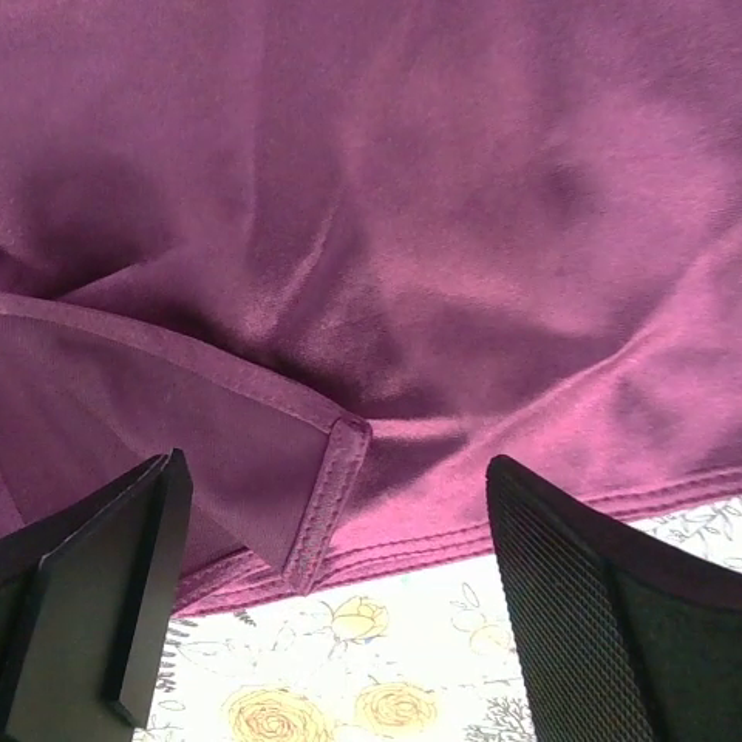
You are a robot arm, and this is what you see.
The approach depth from the fingertips to the cloth at x=351, y=243 is about 1.4 in.
